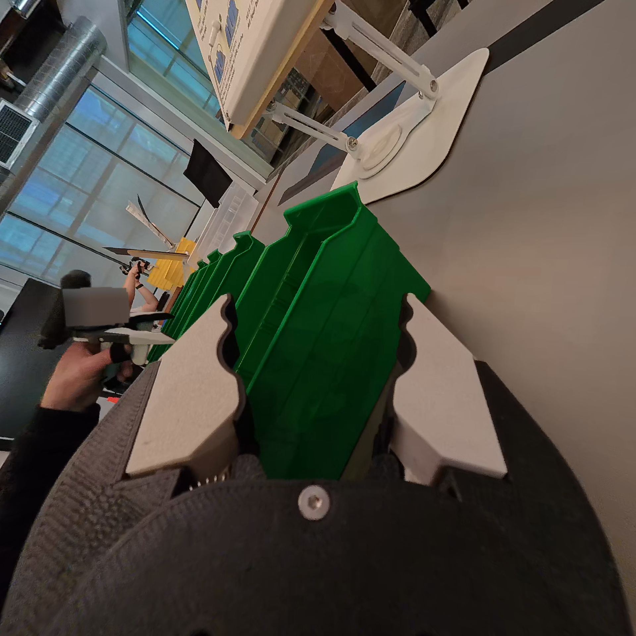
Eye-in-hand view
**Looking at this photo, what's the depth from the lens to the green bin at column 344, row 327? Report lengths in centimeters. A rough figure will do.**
16 centimeters

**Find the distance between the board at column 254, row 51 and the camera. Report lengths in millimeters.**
241 millimeters

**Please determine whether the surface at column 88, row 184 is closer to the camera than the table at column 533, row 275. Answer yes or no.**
No

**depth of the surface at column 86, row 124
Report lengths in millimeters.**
4046 millimeters

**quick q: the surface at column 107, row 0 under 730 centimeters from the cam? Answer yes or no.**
Yes

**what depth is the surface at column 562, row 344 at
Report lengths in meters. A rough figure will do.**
0.13 meters

